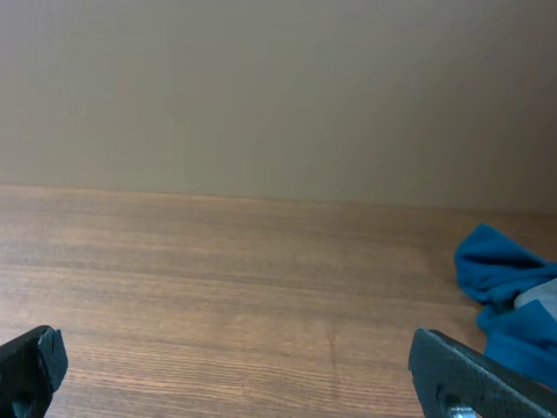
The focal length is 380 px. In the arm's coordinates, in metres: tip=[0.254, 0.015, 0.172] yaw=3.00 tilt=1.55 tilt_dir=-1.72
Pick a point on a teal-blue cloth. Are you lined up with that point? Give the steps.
Teal-blue cloth: pixel (532, 346)
Where the gripper would land if lowered vertically: below the image
Gap right in the image ~ 0.251 m
Gap up in the image ~ 0.161 m
Image right, in the arm's axes = (cos(yaw), sin(yaw)) = (cos(3.00), sin(3.00)) = (-0.990, 0.141)
Image up, in the arm's axes = (-sin(yaw), cos(yaw)) = (-0.141, -0.990)
Move = gap right * image right + gap up * image up = 0.251 * (-0.990, 0.141) + 0.161 * (-0.141, -0.990) = (-0.271, -0.124) m
Goal = tip + move = (0.254, 0.015) + (-0.271, -0.124) = (-0.017, -0.109) m
Length of the move = sqrt((-0.271)**2 + (-0.124)**2) = 0.298 m
Lined up (within 0.02 m)? 0.298 >= 0.02, so no
